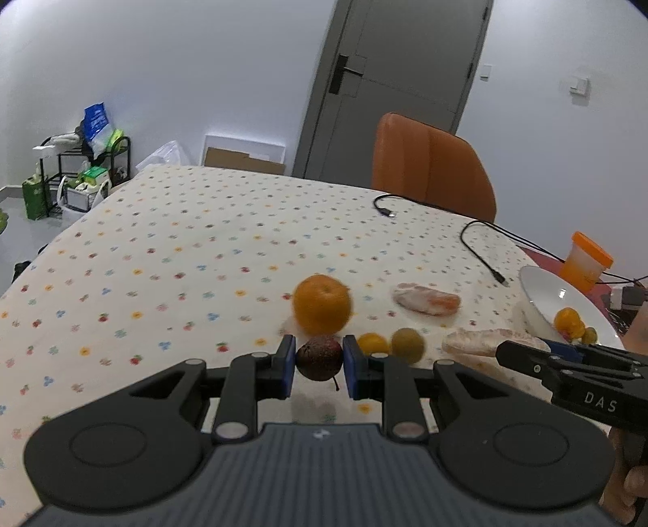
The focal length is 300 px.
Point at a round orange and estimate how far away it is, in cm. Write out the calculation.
Position in the image: (322, 303)
Edge pixels: (292, 307), (351, 301)
Span in pixels = √((351 − 292)² + (307 − 301)²) = 59 px
True span ≈ 4.0 cm
Depth = focal length × true span ÷ span in pixels = 300 × 4.0 ÷ 59 = 20.3 cm
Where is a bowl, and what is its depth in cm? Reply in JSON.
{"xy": [547, 293], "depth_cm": 34.1}
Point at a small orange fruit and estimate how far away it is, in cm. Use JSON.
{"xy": [372, 343], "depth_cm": 19.2}
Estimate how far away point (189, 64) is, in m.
1.22
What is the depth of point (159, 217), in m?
0.29
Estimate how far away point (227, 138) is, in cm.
147.7
